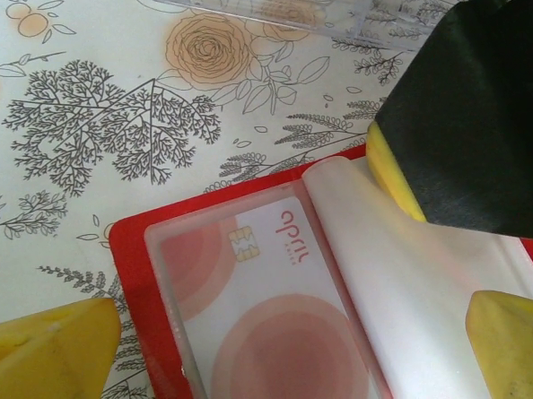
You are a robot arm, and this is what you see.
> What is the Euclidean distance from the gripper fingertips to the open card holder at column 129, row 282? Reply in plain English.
Distance from the fingertips to the open card holder at column 129, row 282: 2.4 inches.
